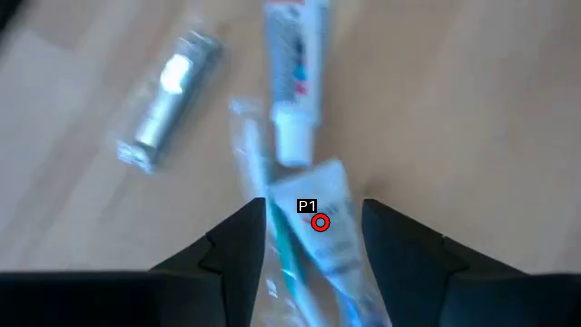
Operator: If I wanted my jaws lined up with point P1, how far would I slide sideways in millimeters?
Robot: right 3
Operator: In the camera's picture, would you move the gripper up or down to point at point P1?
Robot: down
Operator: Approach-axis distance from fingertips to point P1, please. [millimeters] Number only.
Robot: 20
